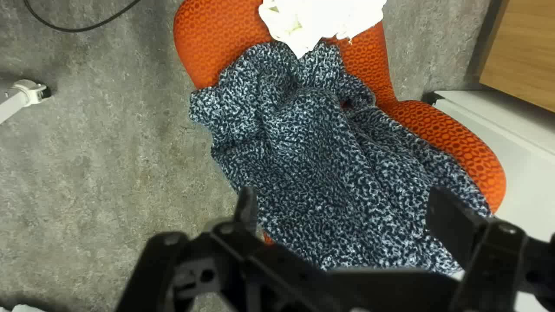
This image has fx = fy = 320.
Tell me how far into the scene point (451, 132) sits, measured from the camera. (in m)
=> 0.640 m
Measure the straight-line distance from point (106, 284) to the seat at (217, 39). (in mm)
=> 1579 mm
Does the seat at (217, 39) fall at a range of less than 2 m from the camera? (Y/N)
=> Y
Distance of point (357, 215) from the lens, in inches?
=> 22.9 in
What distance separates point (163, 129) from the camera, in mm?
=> 1388 mm
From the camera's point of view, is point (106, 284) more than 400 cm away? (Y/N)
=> N
